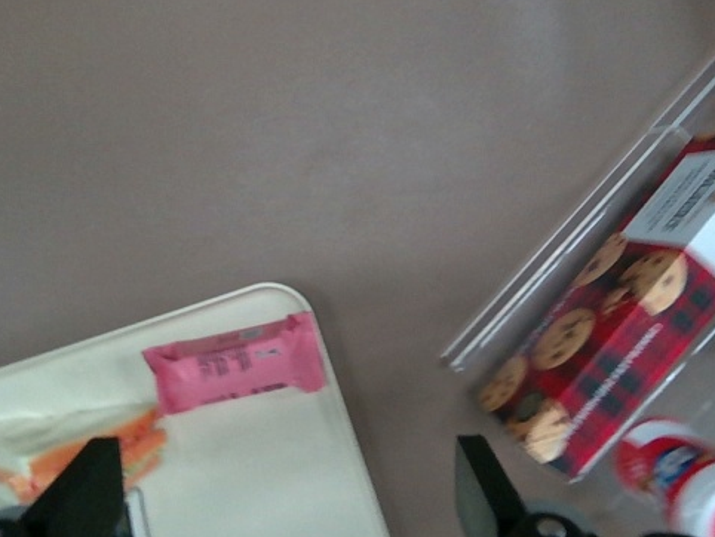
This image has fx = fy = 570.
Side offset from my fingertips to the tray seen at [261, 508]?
left: 4.4 centimeters

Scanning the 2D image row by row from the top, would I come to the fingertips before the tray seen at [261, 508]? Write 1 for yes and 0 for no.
1

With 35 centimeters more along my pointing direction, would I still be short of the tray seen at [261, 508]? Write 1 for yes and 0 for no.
0

